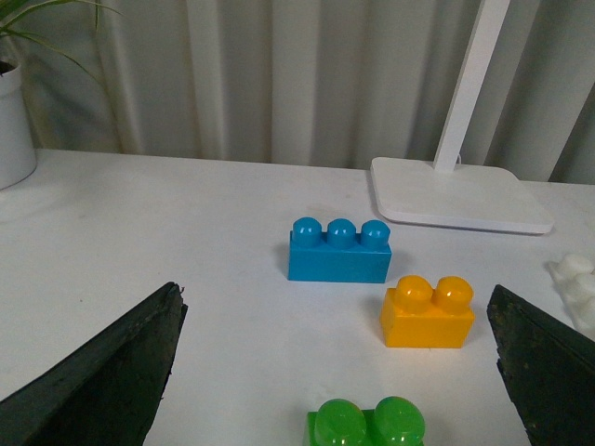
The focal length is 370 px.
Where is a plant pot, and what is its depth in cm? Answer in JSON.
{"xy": [15, 121], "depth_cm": 46.7}
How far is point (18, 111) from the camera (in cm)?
46.9
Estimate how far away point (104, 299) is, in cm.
33.4
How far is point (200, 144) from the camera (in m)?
0.659
